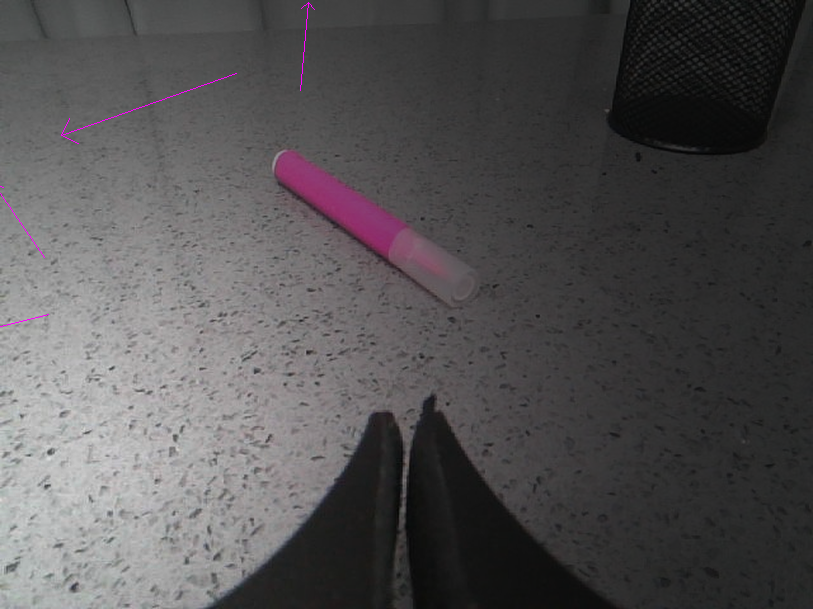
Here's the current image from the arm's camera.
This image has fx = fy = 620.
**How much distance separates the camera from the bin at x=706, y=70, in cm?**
30.4 centimeters.

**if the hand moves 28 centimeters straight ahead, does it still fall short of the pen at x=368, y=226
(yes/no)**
No.

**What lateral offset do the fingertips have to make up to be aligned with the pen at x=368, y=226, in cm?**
Left: 1.3 centimeters.

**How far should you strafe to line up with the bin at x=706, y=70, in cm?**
Right: 14.8 centimeters.

